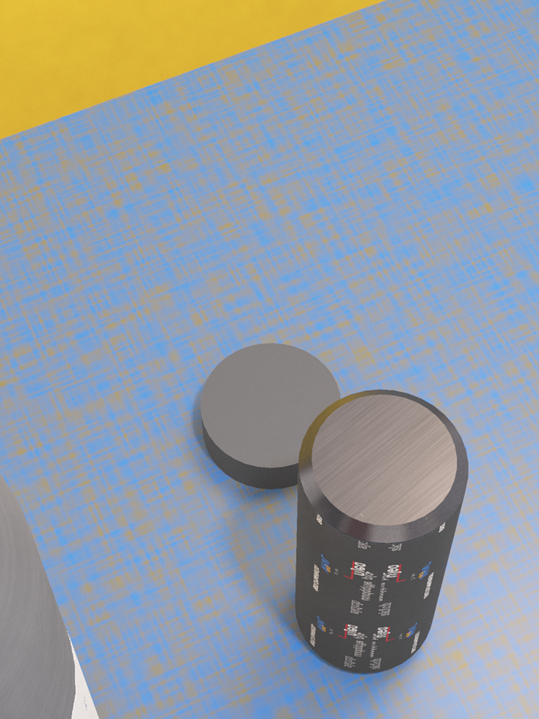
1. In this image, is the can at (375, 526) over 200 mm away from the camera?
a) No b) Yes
b
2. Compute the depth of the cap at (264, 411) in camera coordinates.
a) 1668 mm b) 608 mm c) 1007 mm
b
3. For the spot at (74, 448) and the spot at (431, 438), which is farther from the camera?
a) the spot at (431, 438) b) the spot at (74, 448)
b
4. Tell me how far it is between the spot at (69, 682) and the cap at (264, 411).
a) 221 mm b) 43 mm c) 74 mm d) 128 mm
a
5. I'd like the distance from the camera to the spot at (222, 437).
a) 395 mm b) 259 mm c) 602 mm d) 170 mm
c
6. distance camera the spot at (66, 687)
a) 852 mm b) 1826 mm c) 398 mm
c
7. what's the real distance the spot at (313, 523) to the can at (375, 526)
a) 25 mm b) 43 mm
a
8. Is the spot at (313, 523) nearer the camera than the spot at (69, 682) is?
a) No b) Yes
a
